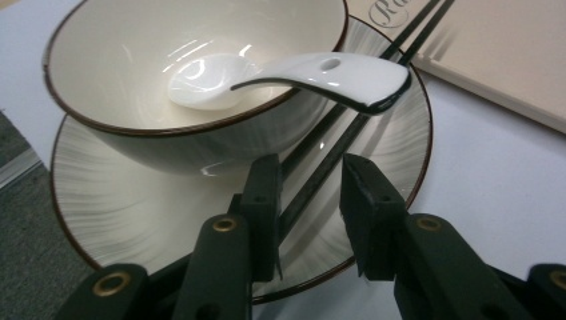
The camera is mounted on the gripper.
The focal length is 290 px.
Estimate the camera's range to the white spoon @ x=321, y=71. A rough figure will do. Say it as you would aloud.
three inches
